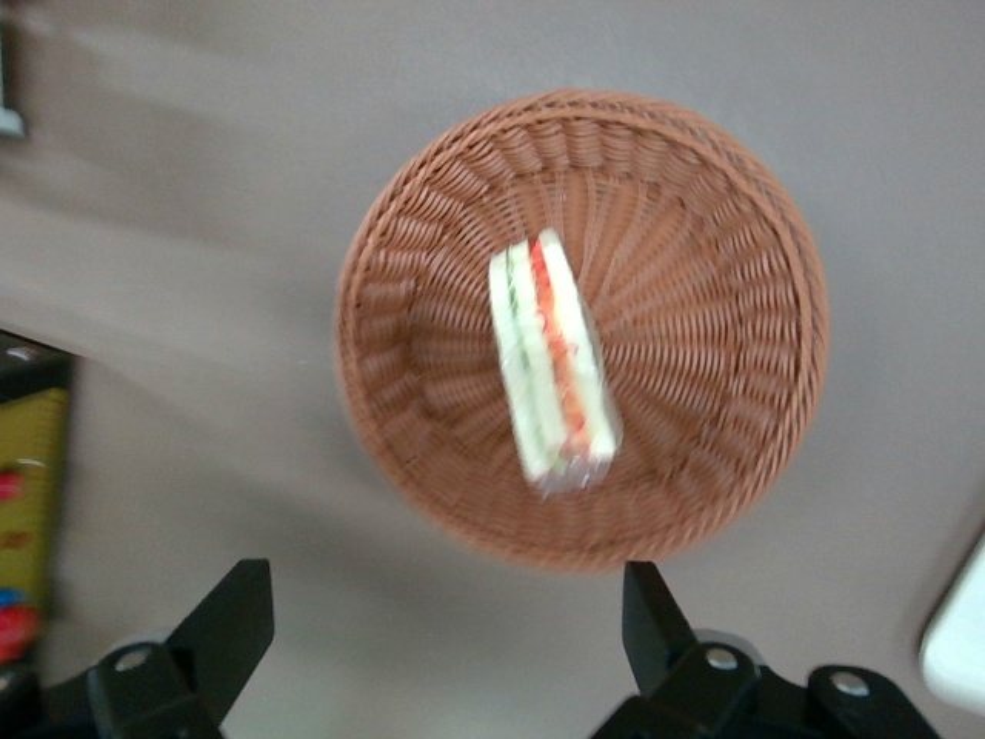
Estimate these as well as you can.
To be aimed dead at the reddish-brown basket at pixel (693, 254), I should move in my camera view up.
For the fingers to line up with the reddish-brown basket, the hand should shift 13.7 cm right.
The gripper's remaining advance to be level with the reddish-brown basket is 22.9 cm.
